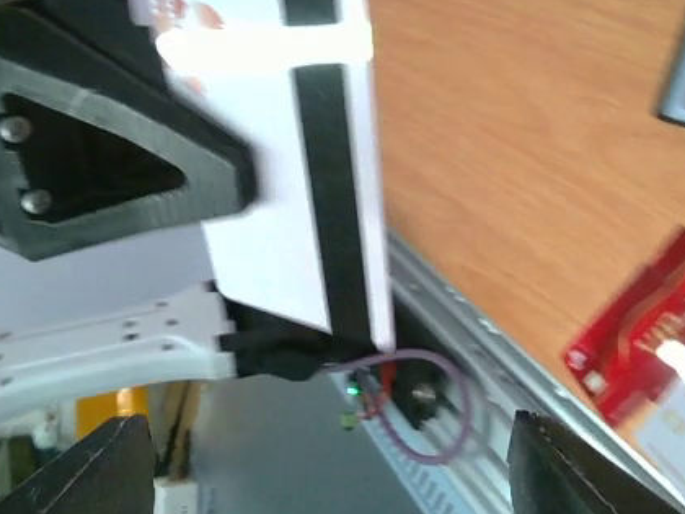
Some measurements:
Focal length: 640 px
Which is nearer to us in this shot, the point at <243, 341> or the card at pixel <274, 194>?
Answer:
card at pixel <274, 194>
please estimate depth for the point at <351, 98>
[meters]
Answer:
0.122
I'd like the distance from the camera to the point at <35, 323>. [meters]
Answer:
0.772
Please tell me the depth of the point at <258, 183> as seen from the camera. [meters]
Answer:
0.145
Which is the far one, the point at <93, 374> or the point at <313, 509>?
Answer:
point at <313, 509>
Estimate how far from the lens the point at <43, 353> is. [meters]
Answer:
0.444
